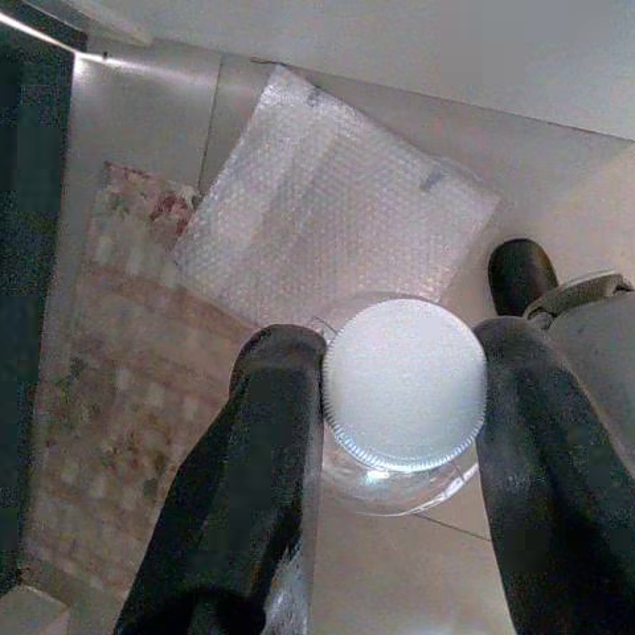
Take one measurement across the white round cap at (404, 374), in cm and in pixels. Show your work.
Physical size ≈ 2.9 cm
Edge pixels: (404, 299), (404, 471)
Size in pixels = 471 - 299 = 172 px
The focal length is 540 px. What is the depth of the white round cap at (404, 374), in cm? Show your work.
Depth = focal length · physical size / size in pixels = 540 · 2.9 / 172 = 9.1 cm
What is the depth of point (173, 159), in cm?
68.4
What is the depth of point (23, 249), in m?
0.732
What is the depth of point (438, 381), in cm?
8.9
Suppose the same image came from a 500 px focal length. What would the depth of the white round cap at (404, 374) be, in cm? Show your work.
Depth = focal length · physical size / size in pixels = 500 · 2.9 / 172 = 8.4 cm
